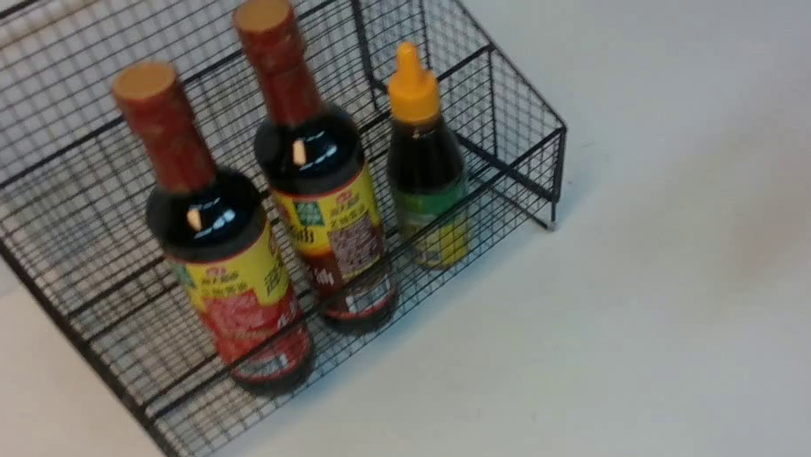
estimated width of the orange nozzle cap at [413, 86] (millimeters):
30
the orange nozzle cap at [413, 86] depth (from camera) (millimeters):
482
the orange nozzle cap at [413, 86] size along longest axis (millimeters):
48
